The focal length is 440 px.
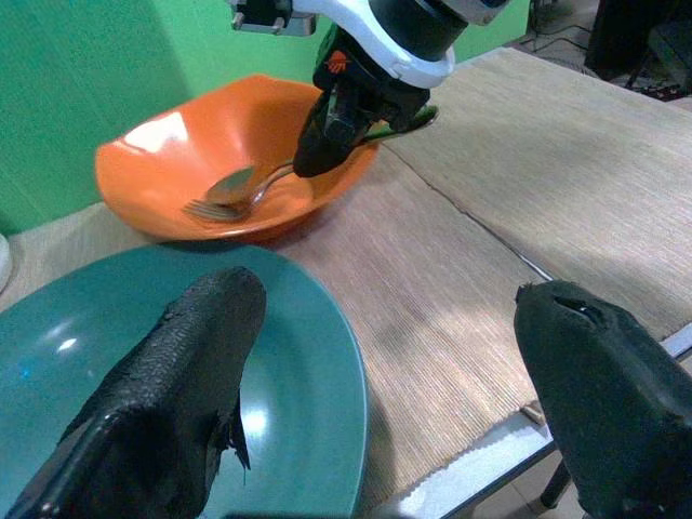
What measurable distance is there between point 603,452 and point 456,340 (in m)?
0.162

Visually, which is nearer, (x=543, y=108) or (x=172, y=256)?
(x=172, y=256)

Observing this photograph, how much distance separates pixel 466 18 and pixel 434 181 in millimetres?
152

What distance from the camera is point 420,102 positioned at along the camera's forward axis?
221 mm

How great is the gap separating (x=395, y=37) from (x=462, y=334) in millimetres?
148

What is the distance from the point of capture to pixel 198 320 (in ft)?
0.243

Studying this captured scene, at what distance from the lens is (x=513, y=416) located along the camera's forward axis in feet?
0.658

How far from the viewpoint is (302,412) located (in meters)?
0.204

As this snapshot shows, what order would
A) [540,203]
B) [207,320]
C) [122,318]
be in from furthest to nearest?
[540,203] > [122,318] > [207,320]

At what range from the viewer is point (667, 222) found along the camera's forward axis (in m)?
0.265

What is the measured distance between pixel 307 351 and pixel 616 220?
0.208 meters

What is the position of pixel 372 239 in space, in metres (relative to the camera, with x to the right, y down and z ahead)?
(0.017, -0.014, 0.292)

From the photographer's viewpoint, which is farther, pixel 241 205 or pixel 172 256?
pixel 241 205

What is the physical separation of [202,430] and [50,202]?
1.201 ft

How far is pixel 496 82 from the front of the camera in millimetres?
421

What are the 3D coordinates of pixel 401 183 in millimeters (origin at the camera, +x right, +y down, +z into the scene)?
(41, -58, 329)

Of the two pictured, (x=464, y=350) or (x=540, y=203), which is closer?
(x=464, y=350)

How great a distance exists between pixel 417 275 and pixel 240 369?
185 mm

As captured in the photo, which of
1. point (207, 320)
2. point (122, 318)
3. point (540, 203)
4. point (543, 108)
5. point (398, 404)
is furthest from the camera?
point (543, 108)

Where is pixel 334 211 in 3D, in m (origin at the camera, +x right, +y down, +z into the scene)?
(-0.009, -0.036, 0.317)

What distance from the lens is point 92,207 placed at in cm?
37.1

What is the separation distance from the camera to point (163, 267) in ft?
0.862

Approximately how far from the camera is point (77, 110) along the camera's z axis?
329mm
